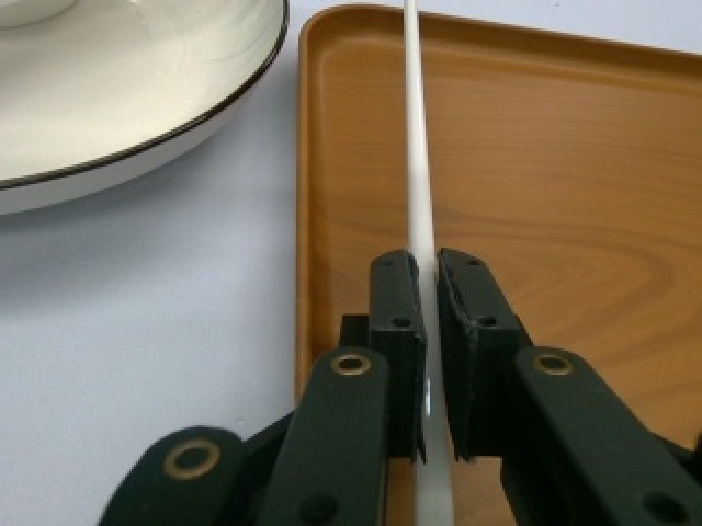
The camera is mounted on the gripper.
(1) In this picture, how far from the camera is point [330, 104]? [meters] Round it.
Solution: 0.17 m
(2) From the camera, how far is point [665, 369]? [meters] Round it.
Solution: 0.13 m
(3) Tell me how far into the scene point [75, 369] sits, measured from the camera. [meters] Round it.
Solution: 0.11 m
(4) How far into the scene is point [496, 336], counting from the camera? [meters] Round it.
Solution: 0.07 m
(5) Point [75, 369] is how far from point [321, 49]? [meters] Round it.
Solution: 0.14 m
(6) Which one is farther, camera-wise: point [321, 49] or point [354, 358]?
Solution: point [321, 49]
